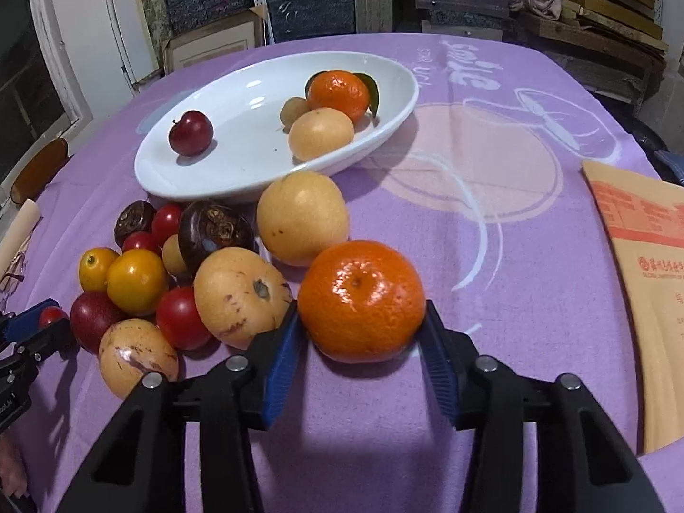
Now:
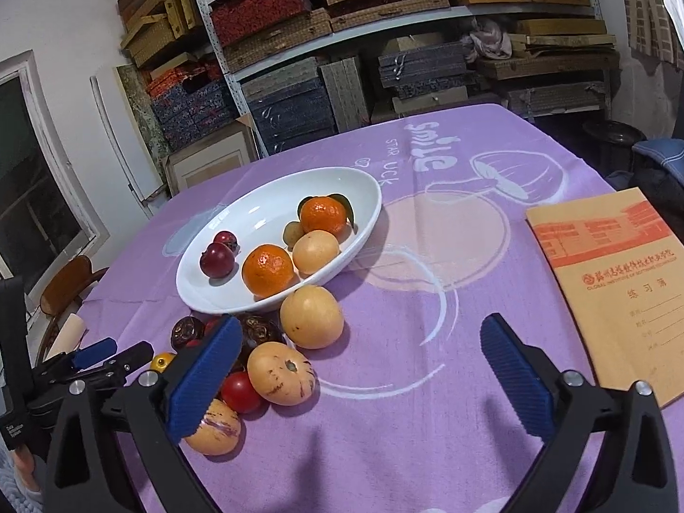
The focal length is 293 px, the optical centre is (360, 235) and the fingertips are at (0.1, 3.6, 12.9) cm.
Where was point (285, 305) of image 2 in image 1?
[267, 195]
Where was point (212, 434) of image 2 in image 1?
[135, 380]
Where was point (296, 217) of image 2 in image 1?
[302, 93]
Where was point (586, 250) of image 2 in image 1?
[641, 230]
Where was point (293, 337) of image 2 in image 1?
[271, 245]
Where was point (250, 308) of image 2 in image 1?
[217, 194]
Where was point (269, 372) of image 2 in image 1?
[227, 299]
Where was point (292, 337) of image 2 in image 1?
[270, 245]
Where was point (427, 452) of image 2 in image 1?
[443, 450]
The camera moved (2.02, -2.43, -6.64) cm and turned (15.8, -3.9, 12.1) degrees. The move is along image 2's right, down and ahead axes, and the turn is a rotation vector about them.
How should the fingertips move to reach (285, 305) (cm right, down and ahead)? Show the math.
Same point in image 1: (267, 195)
Lens distortion: too large to triangulate
Depth by eye ≈ 20.0 cm
Right of the camera ≈ -5.3 cm
Down from the camera ≈ 5.0 cm
Offset = (right, down, depth) - fingertips = (-5.3, 5.0, 20.0) - (0.1, 3.6, 12.9) = (-5.4, 1.4, 7.1) cm
Between the fingers? no
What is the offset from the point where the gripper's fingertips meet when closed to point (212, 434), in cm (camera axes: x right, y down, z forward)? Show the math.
Same point in image 1: (135, 380)
Lens distortion: too large to triangulate
Depth by eye ≈ 13.7 cm
Right of the camera ≈ -9.4 cm
Down from the camera ≈ 12.7 cm
Offset = (right, down, depth) - fingertips = (-9.4, 12.7, 13.7) - (0.1, 3.6, 12.9) = (-9.5, 9.1, 0.8) cm
Between the fingers? no
